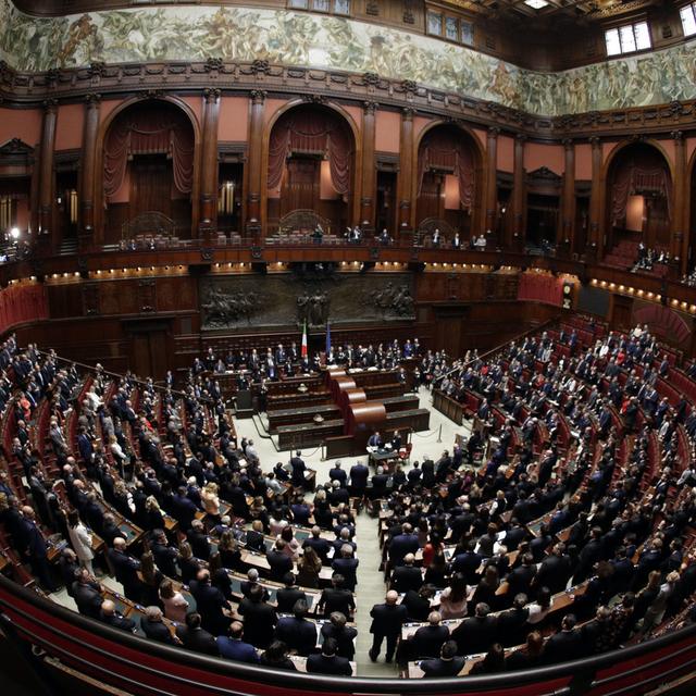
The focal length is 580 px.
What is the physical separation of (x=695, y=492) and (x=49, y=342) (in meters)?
18.8

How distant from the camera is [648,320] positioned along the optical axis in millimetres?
21125

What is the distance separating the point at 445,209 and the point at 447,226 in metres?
0.82

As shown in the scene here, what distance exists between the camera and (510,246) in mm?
26078

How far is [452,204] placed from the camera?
2645 cm

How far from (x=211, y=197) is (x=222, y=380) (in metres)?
6.88

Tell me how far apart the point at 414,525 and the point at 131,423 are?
7.76m

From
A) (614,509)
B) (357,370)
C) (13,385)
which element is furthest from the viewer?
(357,370)

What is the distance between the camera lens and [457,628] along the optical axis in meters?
5.71

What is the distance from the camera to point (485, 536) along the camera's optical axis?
317 inches

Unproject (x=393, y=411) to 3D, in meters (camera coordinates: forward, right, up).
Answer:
(18.23, 1.42, -2.01)

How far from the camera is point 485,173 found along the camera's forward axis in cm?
2519

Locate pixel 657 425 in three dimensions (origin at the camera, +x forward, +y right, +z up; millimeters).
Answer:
(13633, 7299, -1834)

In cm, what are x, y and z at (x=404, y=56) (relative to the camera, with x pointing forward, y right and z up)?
(2288, 222, 1156)

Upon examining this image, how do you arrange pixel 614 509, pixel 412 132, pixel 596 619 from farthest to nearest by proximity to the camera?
pixel 412 132
pixel 614 509
pixel 596 619

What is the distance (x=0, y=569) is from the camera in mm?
5945

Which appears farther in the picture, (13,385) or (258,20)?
(258,20)

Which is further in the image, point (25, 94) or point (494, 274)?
point (494, 274)

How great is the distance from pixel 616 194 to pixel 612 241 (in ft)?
6.76

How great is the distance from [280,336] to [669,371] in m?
13.2

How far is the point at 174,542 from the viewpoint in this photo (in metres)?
8.54

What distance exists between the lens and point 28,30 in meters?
19.5
